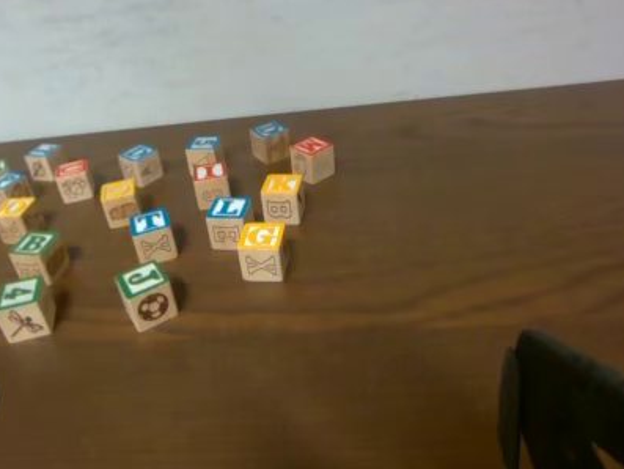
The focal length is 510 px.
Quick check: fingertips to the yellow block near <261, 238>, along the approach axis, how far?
9.4 in
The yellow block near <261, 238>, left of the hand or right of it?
right
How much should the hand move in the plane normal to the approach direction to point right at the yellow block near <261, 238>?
right by 0.5 in, down by 3.9 in
